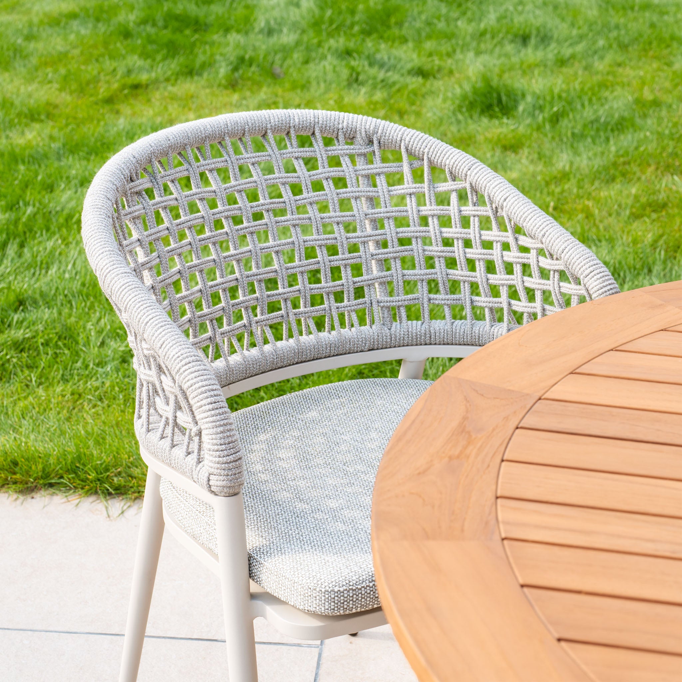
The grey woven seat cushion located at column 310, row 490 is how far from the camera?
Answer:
1.59 m
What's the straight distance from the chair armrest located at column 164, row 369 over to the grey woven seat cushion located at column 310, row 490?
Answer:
0.26 m
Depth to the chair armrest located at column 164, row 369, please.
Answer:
1.46 m
